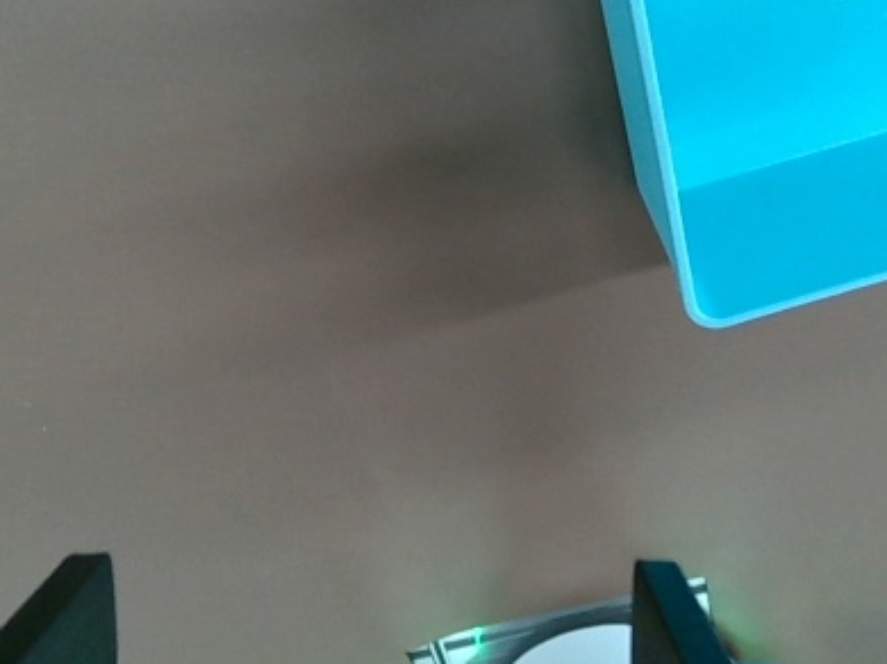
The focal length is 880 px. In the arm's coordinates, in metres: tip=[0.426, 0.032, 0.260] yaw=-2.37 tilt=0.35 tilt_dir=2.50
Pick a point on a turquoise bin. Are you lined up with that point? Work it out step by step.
Turquoise bin: at (651, 146)
Where the gripper would land: (375, 137)
Gap right in the image ≈ 0.101 m
Gap up in the image ≈ 0.022 m
Image right, in the arm's axes = (cos(yaw), sin(yaw)) = (cos(-2.37), sin(-2.37)) = (-0.717, -0.697)
Image up, in the arm's axes = (-sin(yaw), cos(yaw)) = (0.697, -0.717)
Move = gap right × image right + gap up × image up = 0.101 × (-0.717, -0.697) + 0.022 × (0.697, -0.717) = (-0.057, -0.086) m
New position = tip + move = (0.426, 0.032) + (-0.057, -0.086) = (0.369, -0.054) m
Length of the move = √((-0.057)² + (-0.086)²) = 0.103 m
Lined up (within 0.02 m)? 0.103 ≥ 0.02, so no
